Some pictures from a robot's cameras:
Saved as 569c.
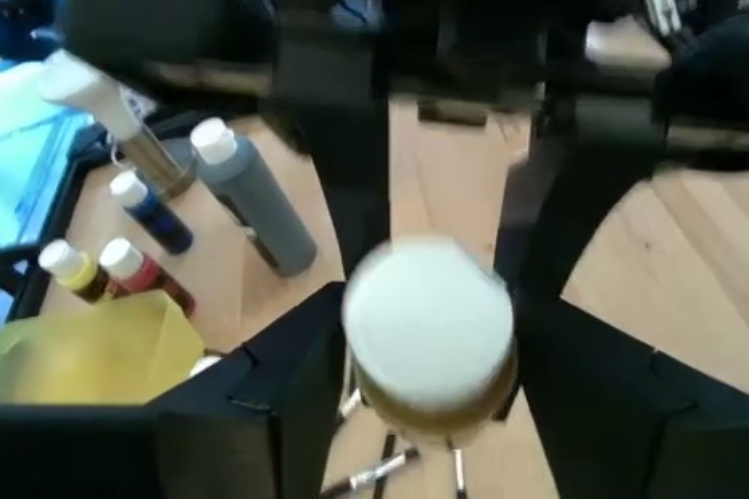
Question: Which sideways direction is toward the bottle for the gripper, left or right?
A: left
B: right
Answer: A

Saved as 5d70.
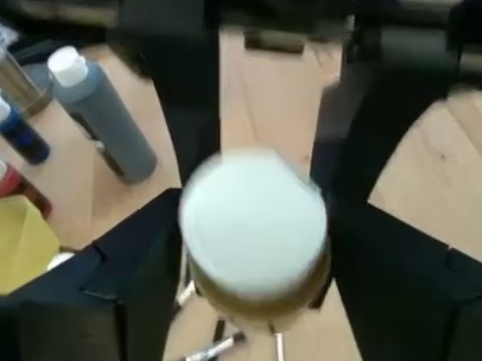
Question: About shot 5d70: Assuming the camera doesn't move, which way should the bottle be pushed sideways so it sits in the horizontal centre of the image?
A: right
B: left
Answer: A

